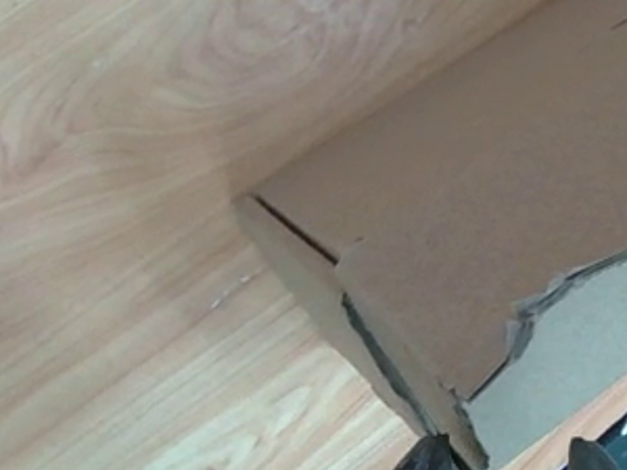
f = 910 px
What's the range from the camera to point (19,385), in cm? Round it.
About 24 centimeters.

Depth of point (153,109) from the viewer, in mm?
About 239 millimeters.

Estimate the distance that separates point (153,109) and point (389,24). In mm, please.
About 65 millimeters.

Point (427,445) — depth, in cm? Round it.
About 13 centimeters.

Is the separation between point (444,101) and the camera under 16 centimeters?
No.

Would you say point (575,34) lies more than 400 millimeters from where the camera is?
No.

